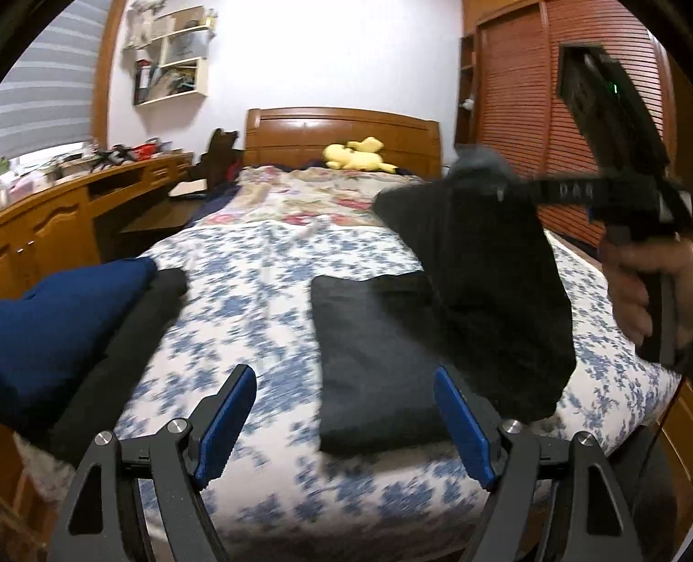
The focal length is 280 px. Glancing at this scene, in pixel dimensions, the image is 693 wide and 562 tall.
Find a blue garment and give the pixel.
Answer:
[66, 319]

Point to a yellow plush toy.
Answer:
(356,156)

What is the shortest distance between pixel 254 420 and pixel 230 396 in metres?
0.157

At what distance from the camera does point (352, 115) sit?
1716 mm

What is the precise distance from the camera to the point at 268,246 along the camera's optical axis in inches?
24.13

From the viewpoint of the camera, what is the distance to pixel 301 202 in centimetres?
106.3

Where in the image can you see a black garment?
[374, 357]

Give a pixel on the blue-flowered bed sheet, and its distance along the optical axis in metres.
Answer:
[260,274], 0.494 metres

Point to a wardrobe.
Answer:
(534,104)

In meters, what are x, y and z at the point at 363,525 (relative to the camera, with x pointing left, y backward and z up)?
(-0.012, -0.153, -0.180)

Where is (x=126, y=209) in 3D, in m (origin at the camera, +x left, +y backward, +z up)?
(1.065, -1.045, 0.369)

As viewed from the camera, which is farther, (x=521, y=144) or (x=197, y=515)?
(x=521, y=144)

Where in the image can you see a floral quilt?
[305,195]

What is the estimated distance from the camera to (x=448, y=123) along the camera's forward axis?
6.050 ft

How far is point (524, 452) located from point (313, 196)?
47.69 inches

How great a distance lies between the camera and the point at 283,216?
0.857m

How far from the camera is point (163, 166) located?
128.6 centimetres

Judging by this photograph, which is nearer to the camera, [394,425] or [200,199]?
[394,425]

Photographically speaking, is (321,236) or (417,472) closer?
(417,472)

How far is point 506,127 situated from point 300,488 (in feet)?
5.761

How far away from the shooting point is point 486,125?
4.663 ft

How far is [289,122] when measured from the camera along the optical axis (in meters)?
1.674

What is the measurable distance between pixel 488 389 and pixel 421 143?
1.991 meters
